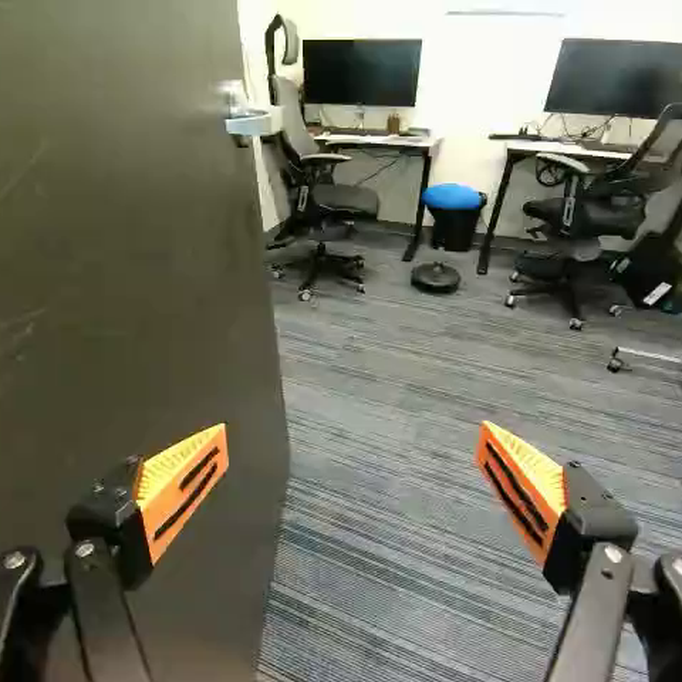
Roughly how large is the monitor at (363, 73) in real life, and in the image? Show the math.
Physical span ≈ 77.9 cm
Endpoints: (304, 73), (418, 73)
Span in pixels = 418 − 304 = 114 px
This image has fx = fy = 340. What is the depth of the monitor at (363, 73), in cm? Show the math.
Depth = focal length × physical span / span in pixels = 340 × 77.9 / 114 = 232.3 cm
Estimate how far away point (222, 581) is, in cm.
56.1
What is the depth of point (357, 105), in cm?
237.2
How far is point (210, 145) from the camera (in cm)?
44.5
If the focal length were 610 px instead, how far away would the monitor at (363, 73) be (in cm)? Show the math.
Depth = focal length × physical span / span in pixels = 610 × 77.9 / 114 = 416.8 cm
